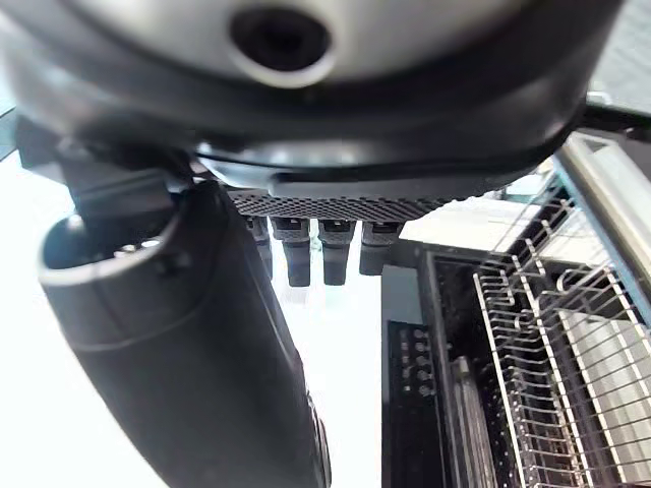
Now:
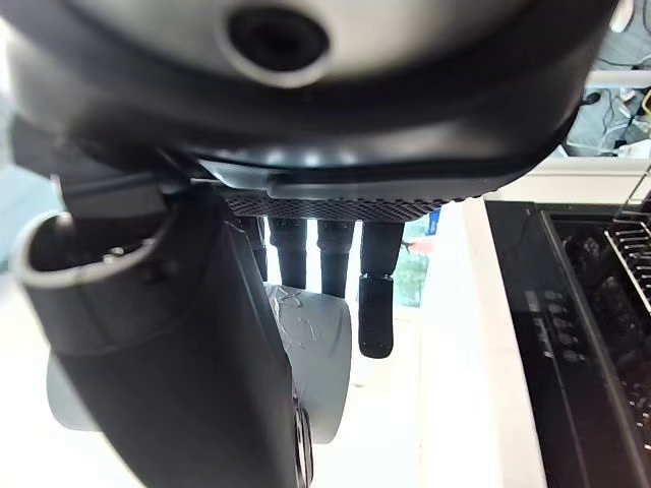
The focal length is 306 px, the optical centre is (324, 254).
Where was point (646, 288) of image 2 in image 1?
[494, 329]
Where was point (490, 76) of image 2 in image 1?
on the gripper
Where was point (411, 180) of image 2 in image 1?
on the gripper
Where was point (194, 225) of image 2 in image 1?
on the gripper
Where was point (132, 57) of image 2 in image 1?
on the gripper
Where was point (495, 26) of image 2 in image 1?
on the gripper
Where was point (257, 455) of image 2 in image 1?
on the gripper
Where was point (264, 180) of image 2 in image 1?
on the gripper
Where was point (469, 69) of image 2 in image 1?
on the gripper
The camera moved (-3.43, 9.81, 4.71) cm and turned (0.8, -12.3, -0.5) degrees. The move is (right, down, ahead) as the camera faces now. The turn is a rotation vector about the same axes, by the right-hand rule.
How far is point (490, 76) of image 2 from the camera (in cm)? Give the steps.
Match in image 1: it moves with the camera, so can't triangulate
Depth by eye ≈ 4.6 cm
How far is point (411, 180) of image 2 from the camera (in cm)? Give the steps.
Match in image 1: it moves with the camera, so can't triangulate
Depth by eye ≈ 6.1 cm
